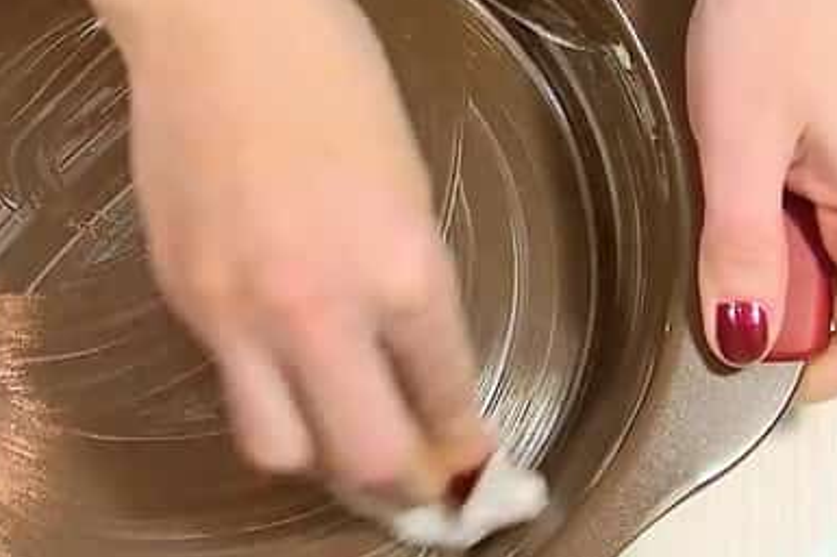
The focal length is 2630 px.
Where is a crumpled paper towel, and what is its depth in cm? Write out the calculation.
Position in the image: (466, 518)
Opposite edges: (344, 505), (544, 492)
Apparent size = √((544 − 344)² + (505 − 492)²) = 200 px
Actual size ≈ 5.5 cm
Distance from the camera = focal length × actual size ÷ apparent size = 2630 × 5.5 ÷ 200 = 72.3 cm
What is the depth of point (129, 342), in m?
0.774
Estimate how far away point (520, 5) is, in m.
0.782
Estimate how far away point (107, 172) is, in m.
0.789
